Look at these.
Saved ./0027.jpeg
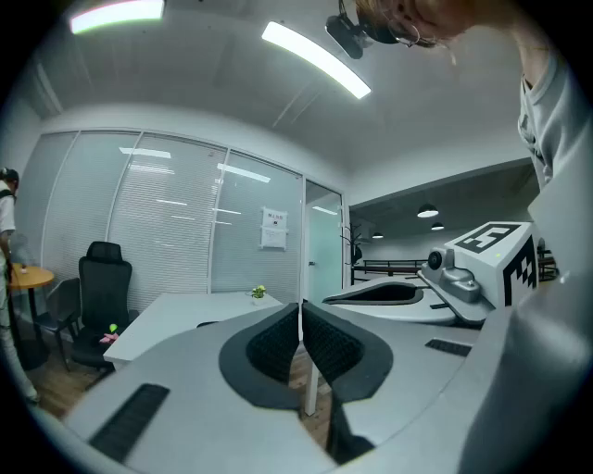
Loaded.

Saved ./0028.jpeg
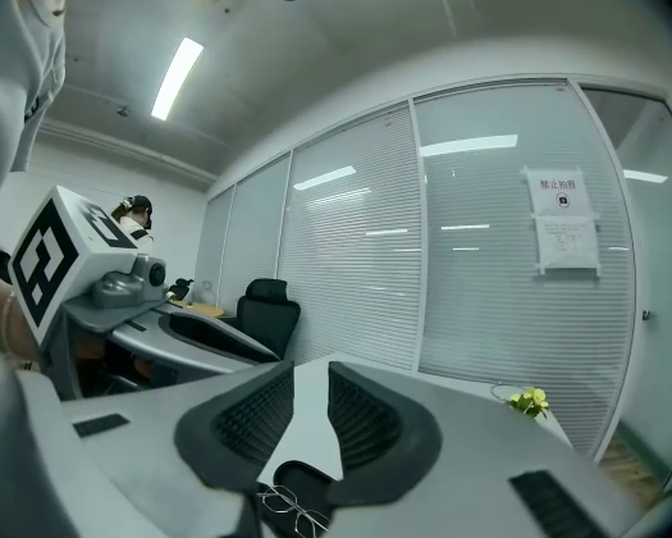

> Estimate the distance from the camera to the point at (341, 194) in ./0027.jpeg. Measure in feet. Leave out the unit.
8.0
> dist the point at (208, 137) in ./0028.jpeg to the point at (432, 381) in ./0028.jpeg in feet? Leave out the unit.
11.8
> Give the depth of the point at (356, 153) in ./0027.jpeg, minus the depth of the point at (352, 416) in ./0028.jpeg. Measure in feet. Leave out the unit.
7.9
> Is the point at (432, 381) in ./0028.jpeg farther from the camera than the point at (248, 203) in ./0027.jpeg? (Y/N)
N.
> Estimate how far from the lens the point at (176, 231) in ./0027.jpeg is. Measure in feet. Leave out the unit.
3.5
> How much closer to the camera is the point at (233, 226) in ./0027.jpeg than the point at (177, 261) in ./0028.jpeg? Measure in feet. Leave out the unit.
3.5
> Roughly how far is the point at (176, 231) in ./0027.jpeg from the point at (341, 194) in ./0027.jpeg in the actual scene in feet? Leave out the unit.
8.1
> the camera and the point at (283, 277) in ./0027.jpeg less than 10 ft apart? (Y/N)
Y.
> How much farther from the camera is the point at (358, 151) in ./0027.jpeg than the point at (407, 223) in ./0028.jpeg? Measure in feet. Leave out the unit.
4.9
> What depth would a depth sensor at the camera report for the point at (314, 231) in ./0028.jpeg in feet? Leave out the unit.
4.3
